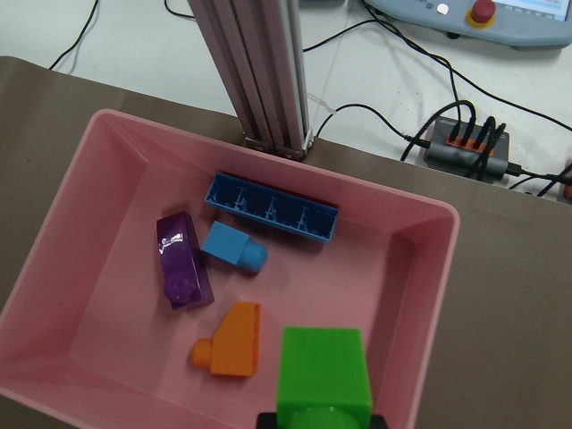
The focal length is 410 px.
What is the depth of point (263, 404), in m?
0.39
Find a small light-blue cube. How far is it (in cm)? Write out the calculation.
Position in the image: (227, 243)
Edge pixels: (208, 235), (265, 260)
Span in pixels = √((265 - 208)² + (260 - 235)²) = 62 px
Real span ≈ 5.9 cm
Depth = focal length × real span / span in pixels = 410 × 5.9 / 62 = 39.0 cm
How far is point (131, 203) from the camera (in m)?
0.45
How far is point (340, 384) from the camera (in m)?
0.14
